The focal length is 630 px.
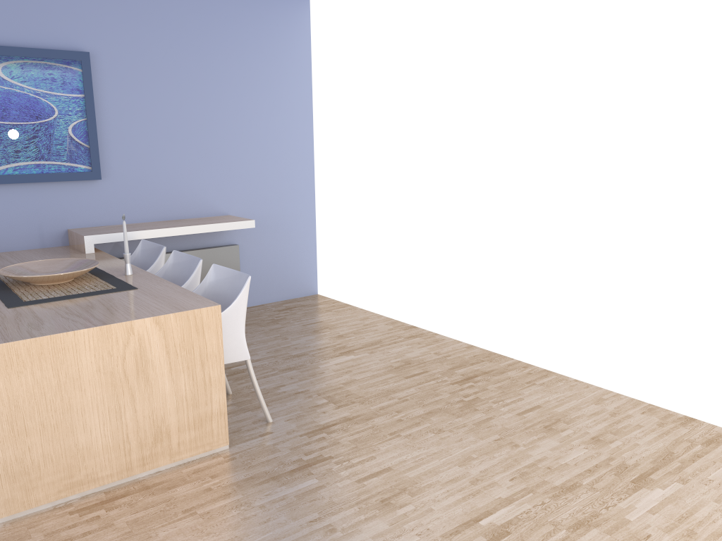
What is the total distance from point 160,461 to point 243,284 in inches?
37.8

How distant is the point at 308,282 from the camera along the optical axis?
598cm

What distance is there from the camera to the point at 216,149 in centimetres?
521

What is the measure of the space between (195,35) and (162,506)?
375cm

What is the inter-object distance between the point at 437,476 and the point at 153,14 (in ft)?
13.0

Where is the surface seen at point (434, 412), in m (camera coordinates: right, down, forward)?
(0.40, 0.77, 3.39)

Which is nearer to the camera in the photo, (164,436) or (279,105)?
(164,436)

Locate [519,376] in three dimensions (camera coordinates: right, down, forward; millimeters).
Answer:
(990, 661, 3892)

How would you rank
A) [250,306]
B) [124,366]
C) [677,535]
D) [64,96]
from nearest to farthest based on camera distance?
[677,535]
[124,366]
[64,96]
[250,306]

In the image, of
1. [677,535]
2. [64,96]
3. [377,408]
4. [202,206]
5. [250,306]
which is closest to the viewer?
[677,535]

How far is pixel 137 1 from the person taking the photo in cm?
466

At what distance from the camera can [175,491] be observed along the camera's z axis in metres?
2.65

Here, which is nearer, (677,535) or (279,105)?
(677,535)

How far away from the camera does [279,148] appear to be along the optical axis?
557cm

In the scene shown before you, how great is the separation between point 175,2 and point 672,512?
467cm

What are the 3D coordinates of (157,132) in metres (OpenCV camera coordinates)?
(-1.59, -1.08, 4.90)

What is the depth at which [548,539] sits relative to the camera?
2.31m

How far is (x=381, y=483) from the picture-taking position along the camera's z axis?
8.85 feet

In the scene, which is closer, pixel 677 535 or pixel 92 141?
pixel 677 535

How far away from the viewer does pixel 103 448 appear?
2.65 metres

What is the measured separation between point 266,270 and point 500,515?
3.65 metres

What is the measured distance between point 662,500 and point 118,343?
2.33 metres

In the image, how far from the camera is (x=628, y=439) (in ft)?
10.0
